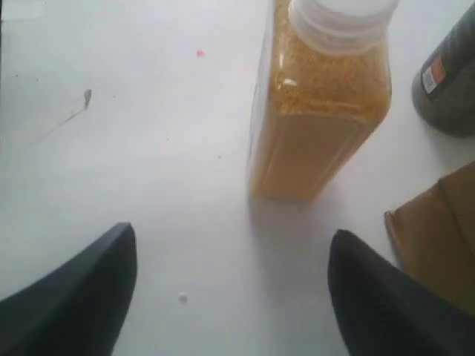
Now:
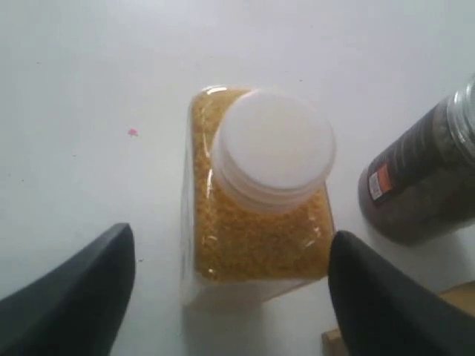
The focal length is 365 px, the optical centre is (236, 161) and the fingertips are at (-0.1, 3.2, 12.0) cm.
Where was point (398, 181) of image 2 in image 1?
[452, 65]
